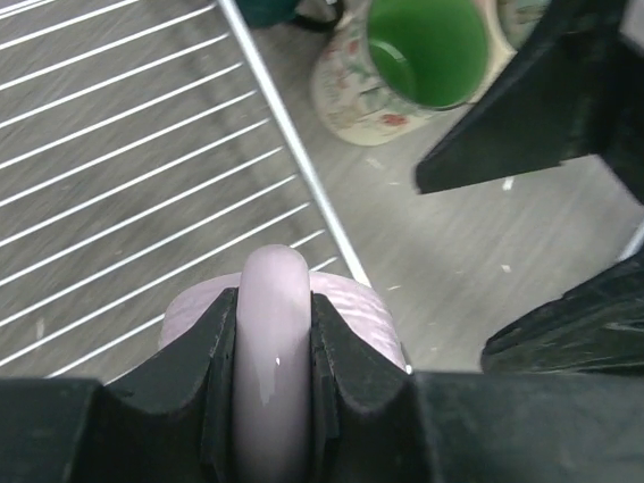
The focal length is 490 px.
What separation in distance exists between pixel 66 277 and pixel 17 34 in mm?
190

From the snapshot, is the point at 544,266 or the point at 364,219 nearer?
the point at 364,219

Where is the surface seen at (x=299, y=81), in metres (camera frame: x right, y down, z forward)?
(-0.021, -0.142, 0.433)

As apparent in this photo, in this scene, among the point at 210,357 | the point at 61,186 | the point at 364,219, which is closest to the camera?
the point at 210,357

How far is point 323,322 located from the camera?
11.2 cm

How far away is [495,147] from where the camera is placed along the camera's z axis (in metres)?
0.211

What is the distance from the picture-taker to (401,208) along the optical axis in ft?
1.522

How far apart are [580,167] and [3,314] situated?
56.2 cm

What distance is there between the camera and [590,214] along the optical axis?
544 mm

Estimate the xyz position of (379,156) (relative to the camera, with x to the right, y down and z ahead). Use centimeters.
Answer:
(5.2, -7.8, 45.8)

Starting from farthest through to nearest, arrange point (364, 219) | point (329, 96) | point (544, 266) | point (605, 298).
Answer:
point (544, 266), point (364, 219), point (329, 96), point (605, 298)

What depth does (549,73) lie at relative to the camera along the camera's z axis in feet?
0.627

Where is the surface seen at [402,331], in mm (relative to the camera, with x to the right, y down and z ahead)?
(73, 82, 460)

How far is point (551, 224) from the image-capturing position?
1.722 ft

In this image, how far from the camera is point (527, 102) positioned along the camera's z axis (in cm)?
19.8

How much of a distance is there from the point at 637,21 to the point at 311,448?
2.168 ft

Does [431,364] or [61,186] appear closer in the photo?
[61,186]

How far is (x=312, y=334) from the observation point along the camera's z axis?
0.109 m

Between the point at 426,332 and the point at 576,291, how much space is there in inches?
13.33

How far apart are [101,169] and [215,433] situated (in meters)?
0.333

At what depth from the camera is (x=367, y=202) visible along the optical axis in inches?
17.79

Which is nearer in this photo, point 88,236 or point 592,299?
point 592,299

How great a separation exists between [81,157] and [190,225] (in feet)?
0.326
